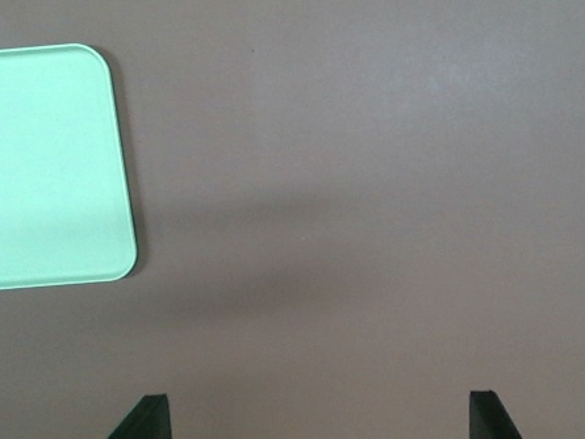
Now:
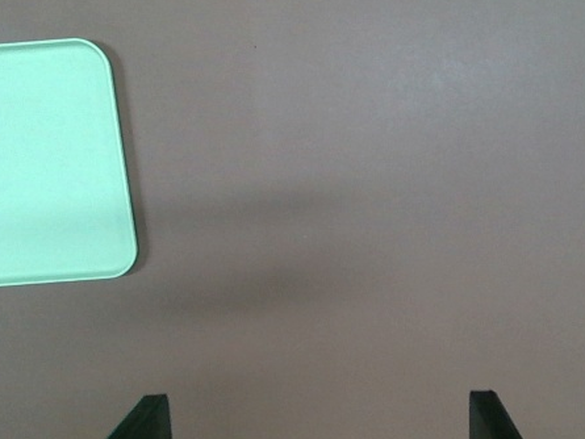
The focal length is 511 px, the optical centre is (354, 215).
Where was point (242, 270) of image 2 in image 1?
[241, 272]
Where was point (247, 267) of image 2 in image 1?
[246, 269]
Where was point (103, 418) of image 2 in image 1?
[103, 420]
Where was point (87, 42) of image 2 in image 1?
[86, 47]
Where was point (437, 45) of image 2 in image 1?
[432, 48]
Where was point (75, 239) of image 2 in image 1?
[75, 243]
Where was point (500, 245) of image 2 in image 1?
[497, 245]
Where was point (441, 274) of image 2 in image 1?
[438, 274]
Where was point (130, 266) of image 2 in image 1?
[130, 269]
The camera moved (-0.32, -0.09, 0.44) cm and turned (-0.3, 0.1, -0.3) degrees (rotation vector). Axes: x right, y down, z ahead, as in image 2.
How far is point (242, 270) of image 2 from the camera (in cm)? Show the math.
In image 1: (241, 272)
Lens distortion: small
Without the rotation = (241, 272) rotated by (0.3, -0.1, 0.3) degrees = (240, 269)
Disparity in x = 240 − 242 = -2 px, too small to triangulate
Estimated depth ≈ 59.0 cm
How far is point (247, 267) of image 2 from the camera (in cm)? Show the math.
In image 1: (246, 269)
Lens distortion: small
Without the rotation = (246, 269) rotated by (0.3, -0.1, 0.3) degrees = (245, 266)
Disparity in x = 245 − 247 = -2 px, too small to triangulate
Estimated depth ≈ 58.9 cm
